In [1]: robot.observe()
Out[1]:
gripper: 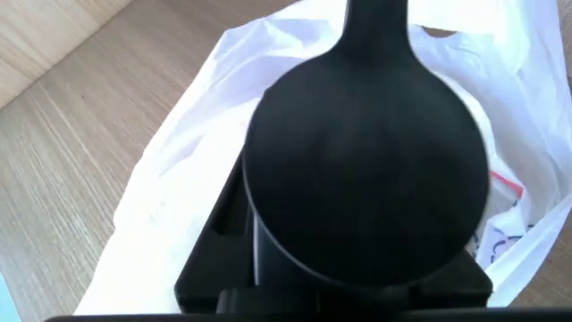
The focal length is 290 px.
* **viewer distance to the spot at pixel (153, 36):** 15 in
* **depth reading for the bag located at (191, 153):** 9 in
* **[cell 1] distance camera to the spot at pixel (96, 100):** 14 in
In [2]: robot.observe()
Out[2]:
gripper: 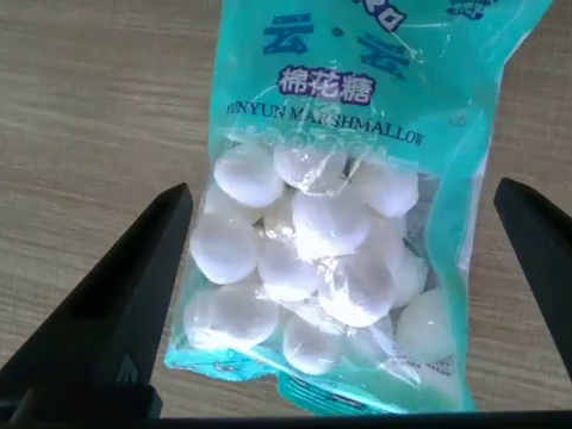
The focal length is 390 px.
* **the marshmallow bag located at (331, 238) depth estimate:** 5 in
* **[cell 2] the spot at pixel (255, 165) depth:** 6 in
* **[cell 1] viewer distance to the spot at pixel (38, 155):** 13 in
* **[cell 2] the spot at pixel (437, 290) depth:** 6 in
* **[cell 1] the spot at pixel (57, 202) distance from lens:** 12 in
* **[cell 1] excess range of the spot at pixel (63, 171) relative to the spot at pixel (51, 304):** 2 in
